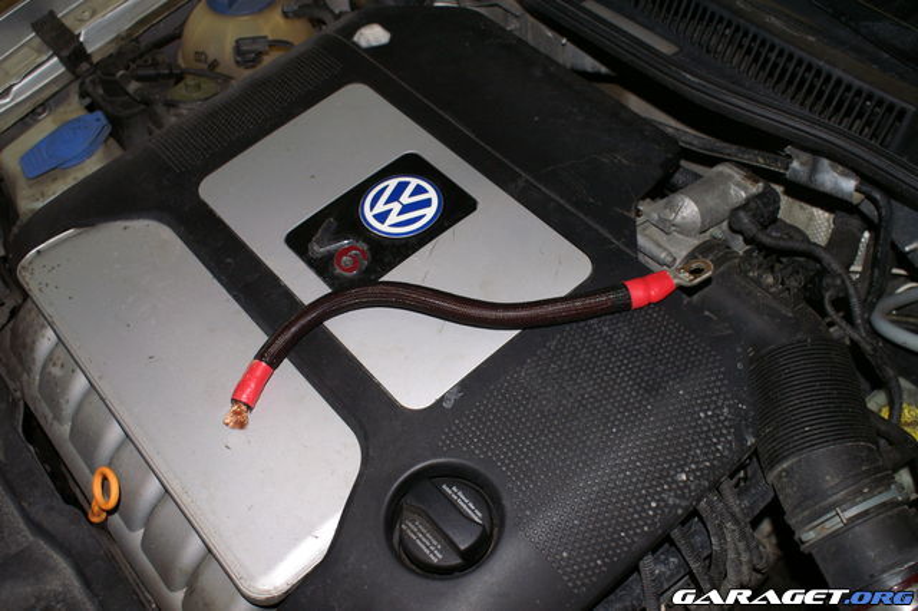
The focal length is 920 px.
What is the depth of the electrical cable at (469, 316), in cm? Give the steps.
Endpoints: (229, 406), (712, 261)
True span ≈ 40.0 cm
Span in the image = sqrt((712 - 229)^2 + (406 - 261)^2) = 504 px
Distance = focal length * true span / span in the image = 920 * 40.0 / 504 = 73.0 cm
